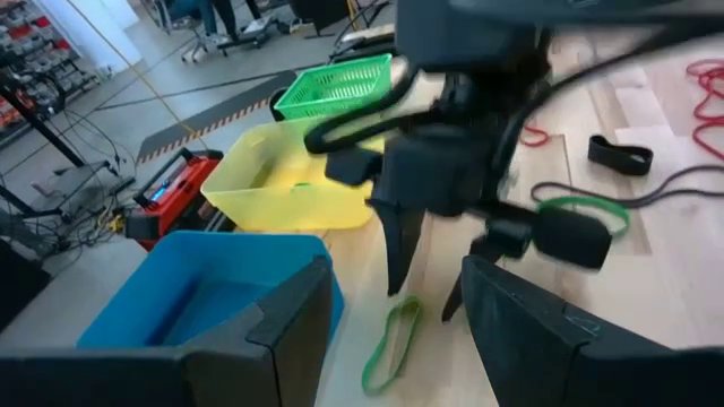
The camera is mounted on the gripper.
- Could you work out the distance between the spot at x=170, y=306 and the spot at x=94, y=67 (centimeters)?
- 615.2 cm
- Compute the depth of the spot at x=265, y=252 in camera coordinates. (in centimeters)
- 31.8 cm
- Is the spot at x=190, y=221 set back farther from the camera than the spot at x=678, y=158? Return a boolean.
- true
